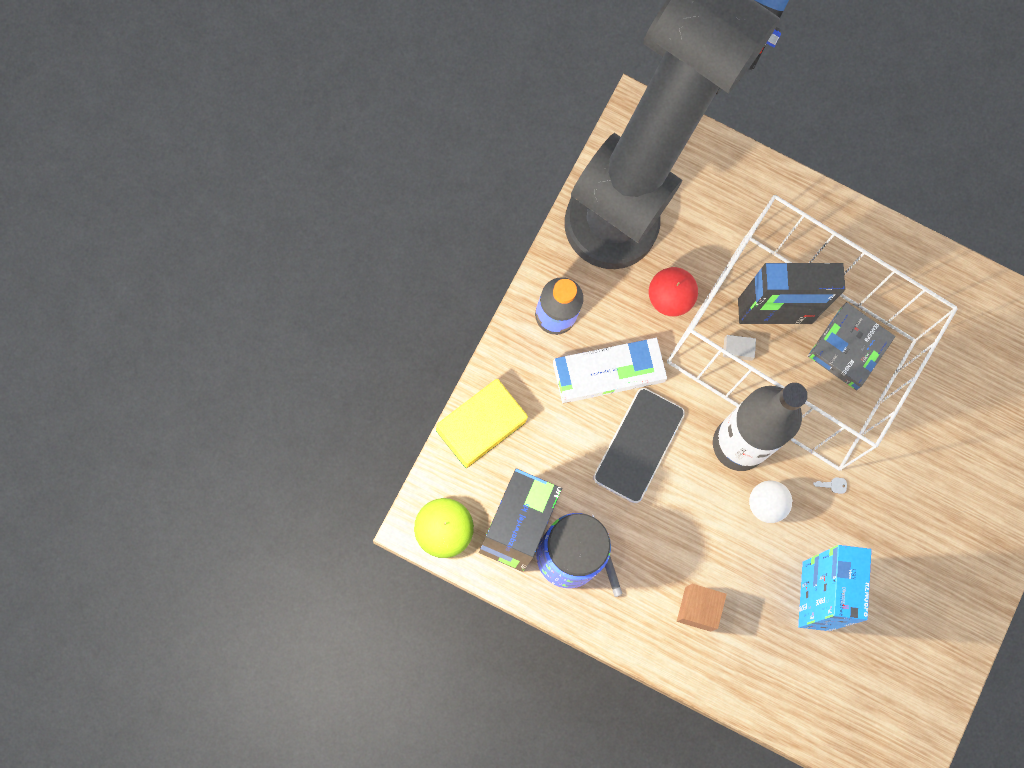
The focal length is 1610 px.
- 3D dist the block at [701, 607] to the box at [851, 346] (cm): 42
- foreground pick, the spot at [639, 374] vs the spot at [530, 636]: spot at [639, 374]
- the spot at [797, 425] depth (from camera) (cm): 200
- 3D distance between the spot at [677, 416] and the spot at [530, 636] (cm): 75
- Euclidean distance the spot at [821, 340] to the spot at [530, 639] (cm): 87
- depth diff the spot at [530, 639] - the block at [701, 607] (cm): 70
